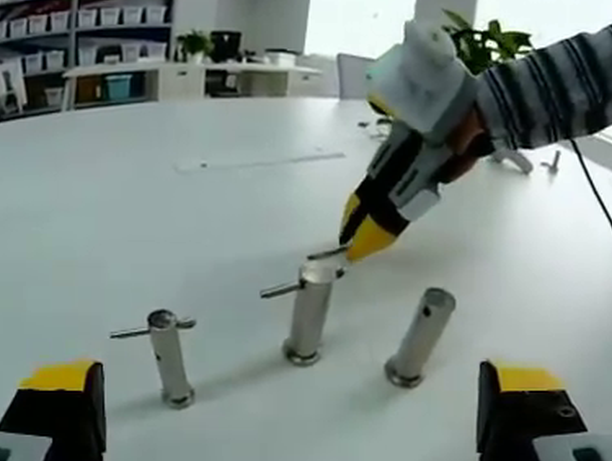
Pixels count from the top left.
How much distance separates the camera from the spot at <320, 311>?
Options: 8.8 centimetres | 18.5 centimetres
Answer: 18.5 centimetres
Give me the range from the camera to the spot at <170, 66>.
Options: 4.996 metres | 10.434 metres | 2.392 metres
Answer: 2.392 metres
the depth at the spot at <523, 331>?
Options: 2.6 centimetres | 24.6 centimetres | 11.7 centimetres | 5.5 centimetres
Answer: 24.6 centimetres
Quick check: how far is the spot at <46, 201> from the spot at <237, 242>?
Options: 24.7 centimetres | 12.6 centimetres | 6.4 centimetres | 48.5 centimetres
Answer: 24.7 centimetres
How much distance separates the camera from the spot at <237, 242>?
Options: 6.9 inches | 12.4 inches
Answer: 12.4 inches
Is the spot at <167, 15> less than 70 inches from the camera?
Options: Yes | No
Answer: No
